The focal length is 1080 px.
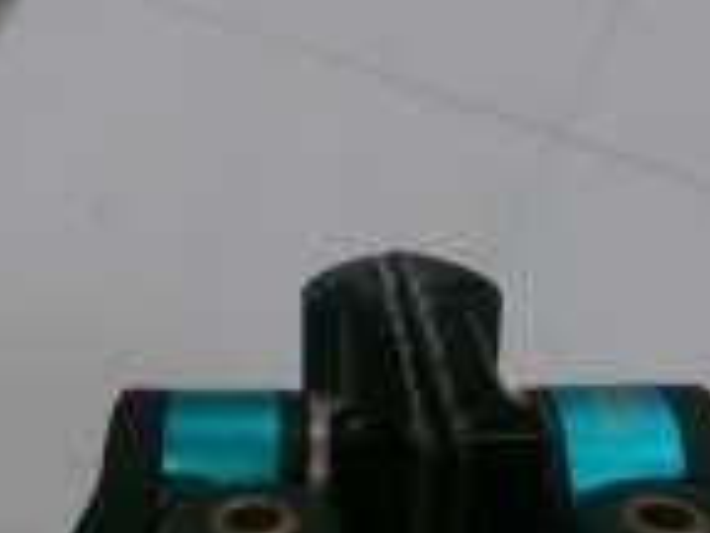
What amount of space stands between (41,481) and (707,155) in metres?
0.149

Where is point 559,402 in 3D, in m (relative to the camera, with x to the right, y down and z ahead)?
(0.016, 0.011, 0.087)

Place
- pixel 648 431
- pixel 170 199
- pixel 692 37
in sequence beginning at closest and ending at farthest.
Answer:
pixel 648 431, pixel 170 199, pixel 692 37

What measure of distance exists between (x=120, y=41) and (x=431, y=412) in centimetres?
18.5

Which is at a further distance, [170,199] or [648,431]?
[170,199]

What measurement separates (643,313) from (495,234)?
3.2 centimetres

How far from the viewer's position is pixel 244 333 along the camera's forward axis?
19.7 cm

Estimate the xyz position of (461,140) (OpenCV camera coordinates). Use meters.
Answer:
(0.022, -0.026, 0.230)

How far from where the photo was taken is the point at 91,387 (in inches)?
7.40

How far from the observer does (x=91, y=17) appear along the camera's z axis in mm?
250

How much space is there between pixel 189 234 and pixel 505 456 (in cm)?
14.1

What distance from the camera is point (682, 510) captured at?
0.073 m

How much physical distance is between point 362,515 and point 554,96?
175 mm

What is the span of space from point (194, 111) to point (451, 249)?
0.065 m

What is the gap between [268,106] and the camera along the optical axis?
0.234 metres

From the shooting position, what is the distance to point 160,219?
21.3 cm

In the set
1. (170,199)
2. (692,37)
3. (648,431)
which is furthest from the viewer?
(692,37)

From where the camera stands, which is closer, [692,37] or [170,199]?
[170,199]

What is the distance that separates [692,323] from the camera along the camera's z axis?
203 mm

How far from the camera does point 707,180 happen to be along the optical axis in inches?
8.88

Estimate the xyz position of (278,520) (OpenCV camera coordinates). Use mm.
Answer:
(-5, 17, 70)

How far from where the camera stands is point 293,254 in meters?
0.209
